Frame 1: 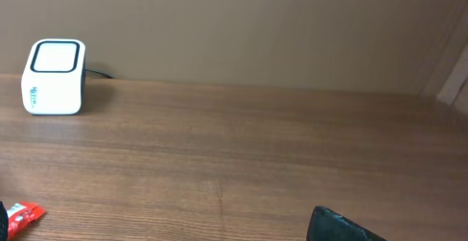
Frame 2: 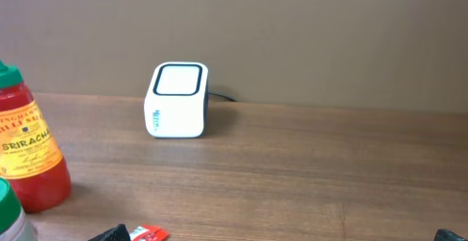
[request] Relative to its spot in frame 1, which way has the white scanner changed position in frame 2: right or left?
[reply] Right
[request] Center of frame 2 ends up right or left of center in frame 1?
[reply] Left
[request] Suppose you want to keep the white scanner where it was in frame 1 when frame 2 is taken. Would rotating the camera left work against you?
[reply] Yes
